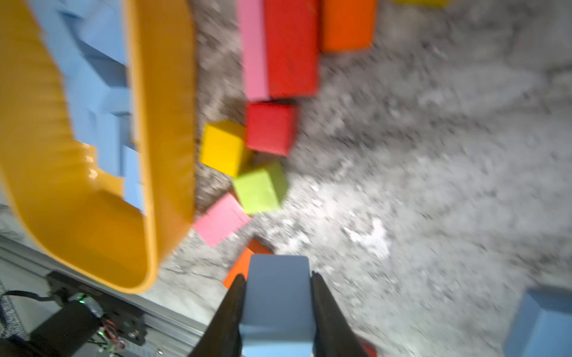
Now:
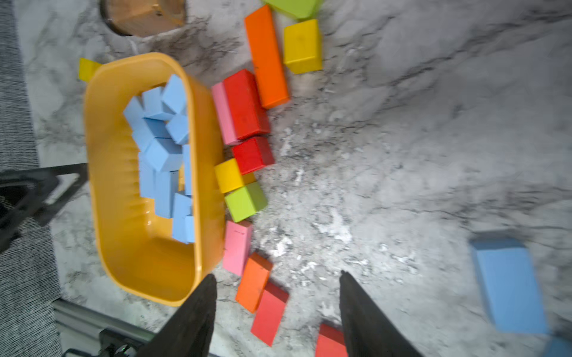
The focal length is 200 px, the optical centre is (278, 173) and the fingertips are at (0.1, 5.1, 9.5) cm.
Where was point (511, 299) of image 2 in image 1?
out of view
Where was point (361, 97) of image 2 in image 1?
[486, 79]
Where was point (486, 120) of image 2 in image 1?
out of view
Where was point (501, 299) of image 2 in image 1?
out of view
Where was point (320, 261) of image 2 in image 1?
[339, 267]
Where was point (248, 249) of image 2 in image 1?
[248, 235]
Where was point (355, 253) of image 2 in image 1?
[386, 270]
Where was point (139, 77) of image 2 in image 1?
out of view
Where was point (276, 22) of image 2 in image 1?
out of view
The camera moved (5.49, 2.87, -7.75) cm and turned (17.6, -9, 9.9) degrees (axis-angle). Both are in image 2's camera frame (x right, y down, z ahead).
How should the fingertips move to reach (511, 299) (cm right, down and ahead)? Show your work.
In image 1: out of view, so can't triangulate
Depth ≈ 14.9 cm
Right of the camera ≈ 17.4 cm
Down from the camera ≈ 8.8 cm
From the fingertips = (right, down, depth) − fingertips = (17.4, 8.8, 14.9) − (0.1, 5.1, 9.5) = (17.3, 3.7, 5.4) cm
Would closing now pinch that exact spot? no
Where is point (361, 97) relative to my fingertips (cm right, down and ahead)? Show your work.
In image 1: (486, 79)
Lens distortion: small
With the camera's turn undone = (486, 79) rotated by (-17.6, 9, -9.9) degrees = (513, 99)
Shift in x = 513 − 361 = 152 px
Pixels from centre = 513 − 278 = 235 px
Depth = (focal length × move right − pixels from centre × move ahead) ÷ shift = (200 × 5.49 − 235 × (-7.75)) ÷ 152 = (1098 − (-1821.25)) ÷ 152 = 2919.25 ÷ 152 = 19.2 cm
Right of the camera ≈ 7.9 cm
Down from the camera ≈ -6.8 cm
From the fingertips = (right, down, depth) − fingertips = (7.9, -6.8, 19.2) − (0.1, 5.1, 9.5) = (7.8, -11.9, 9.7) cm
Would closing now pinch that exact spot? no
